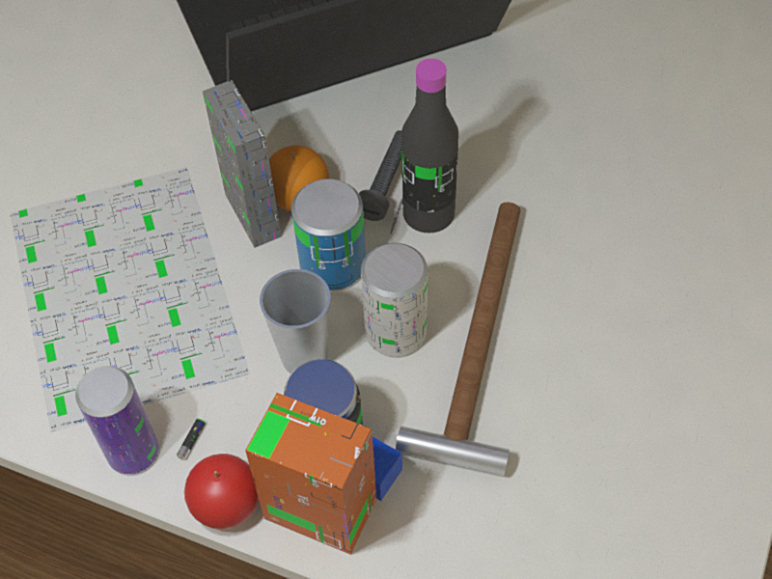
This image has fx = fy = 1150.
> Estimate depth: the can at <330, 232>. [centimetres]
117.7 centimetres.
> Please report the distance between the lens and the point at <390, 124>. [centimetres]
139.9 centimetres.
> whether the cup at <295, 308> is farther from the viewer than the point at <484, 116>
No.
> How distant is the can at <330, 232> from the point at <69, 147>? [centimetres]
40.3 centimetres.
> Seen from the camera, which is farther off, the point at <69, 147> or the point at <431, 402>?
The point at <69, 147>.
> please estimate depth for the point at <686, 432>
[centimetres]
116.4 centimetres.
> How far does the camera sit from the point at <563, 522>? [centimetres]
111.5 centimetres.
